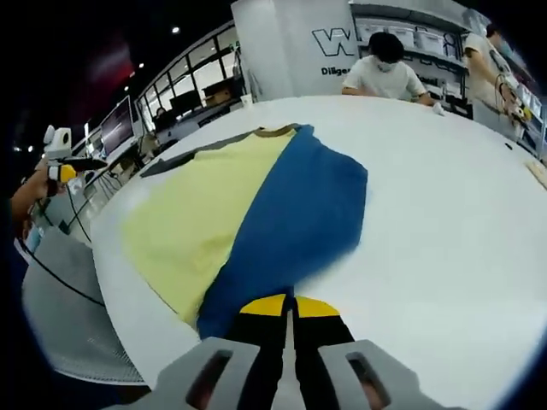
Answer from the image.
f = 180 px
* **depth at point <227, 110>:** 88 inches
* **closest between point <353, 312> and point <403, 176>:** Point <353, 312>
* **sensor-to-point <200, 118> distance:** 77 inches
